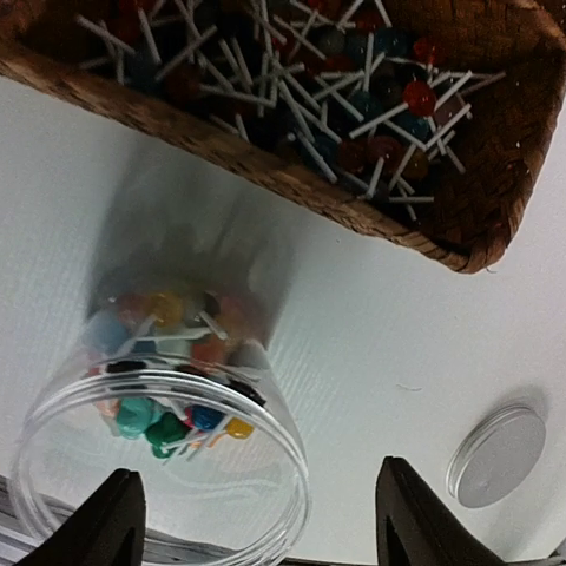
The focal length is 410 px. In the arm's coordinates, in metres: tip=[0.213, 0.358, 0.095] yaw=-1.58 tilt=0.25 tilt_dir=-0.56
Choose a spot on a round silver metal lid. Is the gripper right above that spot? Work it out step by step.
Round silver metal lid: pixel (500, 453)
Where the gripper would land: (228, 382)
Offset right in the image ≈ 0.194 m
Offset up in the image ≈ -0.106 m
Image right, in the arm's axes = (cos(yaw), sin(yaw)) = (cos(-1.58), sin(-1.58)) = (-0.009, -1.000)
Image up, in the arm's axes = (-sin(yaw), cos(yaw)) = (1.000, -0.009)
Move = offset right × image right + offset up × image up = 0.194 × (-0.009, -1.000) + (-0.106) × (1.000, -0.009) = (-0.108, -0.193) m
New position = tip + move = (0.213, 0.358) + (-0.108, -0.193) = (0.105, 0.165) m
Distance to move = √((-0.108)² + (-0.193)²) = 0.221 m
Lined up (within 0.02 m)? 0.221 ≥ 0.02, so no
